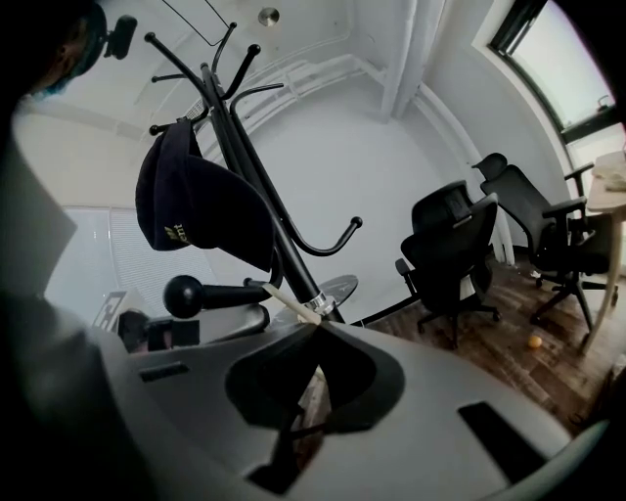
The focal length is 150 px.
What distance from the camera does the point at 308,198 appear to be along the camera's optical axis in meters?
1.59

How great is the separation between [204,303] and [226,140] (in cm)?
22.7

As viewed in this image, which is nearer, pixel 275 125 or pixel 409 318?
pixel 409 318

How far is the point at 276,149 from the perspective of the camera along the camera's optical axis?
1642 millimetres

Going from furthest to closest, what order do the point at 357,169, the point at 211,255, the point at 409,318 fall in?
the point at 211,255 > the point at 357,169 > the point at 409,318

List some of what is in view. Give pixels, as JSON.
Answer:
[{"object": "thin pale strap", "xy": [286, 300]}]

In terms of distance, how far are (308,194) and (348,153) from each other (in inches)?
25.32

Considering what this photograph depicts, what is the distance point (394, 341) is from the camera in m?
0.07

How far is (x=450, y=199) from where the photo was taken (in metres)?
0.44

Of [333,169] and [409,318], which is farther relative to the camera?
[333,169]

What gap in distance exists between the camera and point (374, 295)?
4.925 ft

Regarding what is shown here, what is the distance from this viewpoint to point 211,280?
163.4cm

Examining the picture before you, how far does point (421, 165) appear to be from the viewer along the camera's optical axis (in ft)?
4.19

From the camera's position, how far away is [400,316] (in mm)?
1364

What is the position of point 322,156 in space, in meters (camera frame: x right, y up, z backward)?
(0.065, 1.048, -1.513)

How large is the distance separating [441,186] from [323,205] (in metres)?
1.33

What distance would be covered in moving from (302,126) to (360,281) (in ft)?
6.48

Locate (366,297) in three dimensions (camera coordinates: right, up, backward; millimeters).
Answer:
(542, -537, -1523)
